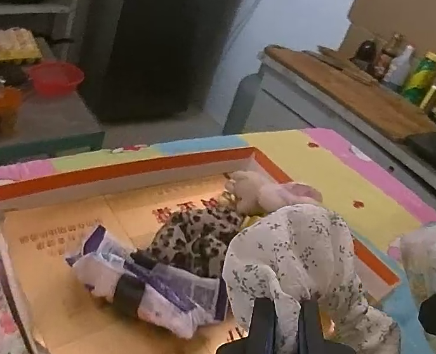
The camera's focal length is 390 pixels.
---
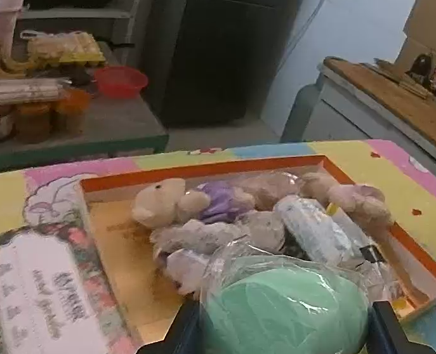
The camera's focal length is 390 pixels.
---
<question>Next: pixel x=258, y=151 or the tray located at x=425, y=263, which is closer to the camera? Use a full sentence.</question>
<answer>For pixel x=258, y=151 versus the tray located at x=425, y=263, closer to the camera is the tray located at x=425, y=263.</answer>
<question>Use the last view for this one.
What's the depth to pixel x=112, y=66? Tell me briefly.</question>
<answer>In camera coordinates, pixel x=112, y=66 has a depth of 4.2 ft.</answer>
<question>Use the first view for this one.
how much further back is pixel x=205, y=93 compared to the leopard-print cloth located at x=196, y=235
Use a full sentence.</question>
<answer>Along the optical axis, pixel x=205, y=93 is offset behind the leopard-print cloth located at x=196, y=235 by 7.2 ft.</answer>
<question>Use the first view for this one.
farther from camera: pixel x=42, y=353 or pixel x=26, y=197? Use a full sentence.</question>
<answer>Comparing how far pixel x=42, y=353 and pixel x=26, y=197 are from the camera, the farther is pixel x=26, y=197.</answer>
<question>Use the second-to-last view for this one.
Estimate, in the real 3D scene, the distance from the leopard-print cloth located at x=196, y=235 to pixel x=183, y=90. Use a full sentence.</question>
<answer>Going straight from the leopard-print cloth located at x=196, y=235 to pixel x=183, y=90 covers 6.9 ft.</answer>
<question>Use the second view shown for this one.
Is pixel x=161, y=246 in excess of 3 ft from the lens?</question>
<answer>no</answer>
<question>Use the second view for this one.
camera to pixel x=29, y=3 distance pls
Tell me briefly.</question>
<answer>Measured from the camera, pixel x=29, y=3 is 5.3 ft away.</answer>
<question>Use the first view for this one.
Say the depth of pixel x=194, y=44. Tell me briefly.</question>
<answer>Looking through the camera, pixel x=194, y=44 is about 7.1 ft away.</answer>
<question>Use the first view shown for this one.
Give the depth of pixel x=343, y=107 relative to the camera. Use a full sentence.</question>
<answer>Seen from the camera, pixel x=343, y=107 lies at a depth of 3.6 ft.</answer>
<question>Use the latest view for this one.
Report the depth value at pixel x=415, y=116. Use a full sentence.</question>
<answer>Seen from the camera, pixel x=415, y=116 lies at a depth of 3.5 ft.</answer>
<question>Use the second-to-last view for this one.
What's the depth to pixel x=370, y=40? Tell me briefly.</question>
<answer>The z-distance from the camera to pixel x=370, y=40 is 5.1 ft.</answer>
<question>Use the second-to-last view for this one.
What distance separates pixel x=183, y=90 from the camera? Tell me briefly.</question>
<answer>The photo places pixel x=183, y=90 at a depth of 7.6 ft.</answer>
